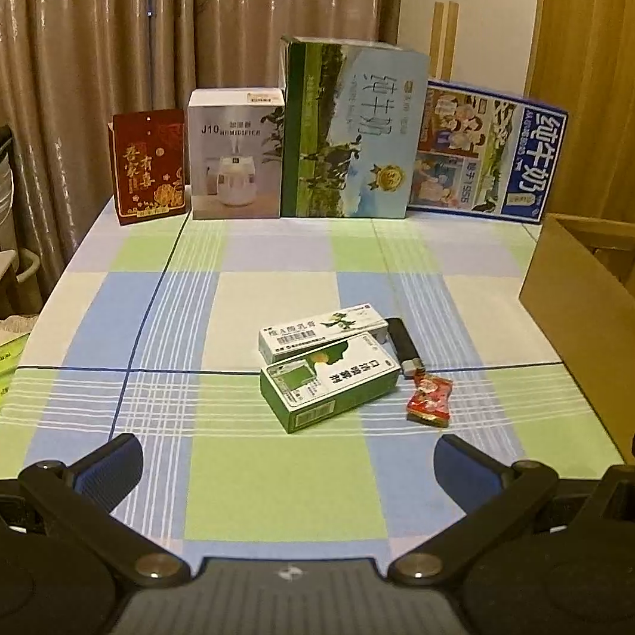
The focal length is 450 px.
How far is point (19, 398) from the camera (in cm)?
37.7
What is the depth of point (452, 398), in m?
0.410
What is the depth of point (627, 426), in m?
0.338
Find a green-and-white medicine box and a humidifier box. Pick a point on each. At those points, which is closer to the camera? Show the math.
Green-and-white medicine box: pixel (322, 383), depth: about 37.9 cm
Humidifier box: pixel (236, 127), depth: about 56.8 cm
Comparison: 37.9 < 56.8
Answer: green-and-white medicine box
